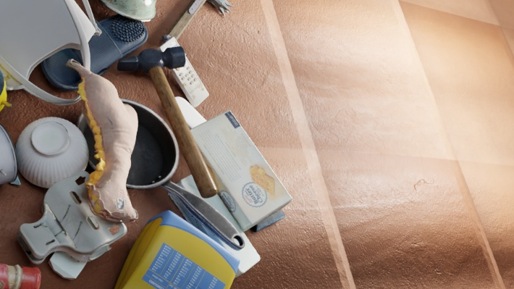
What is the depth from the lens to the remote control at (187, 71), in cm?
129.8
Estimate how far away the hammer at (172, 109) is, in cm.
116.9
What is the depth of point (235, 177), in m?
1.193
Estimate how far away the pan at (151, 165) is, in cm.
112.7
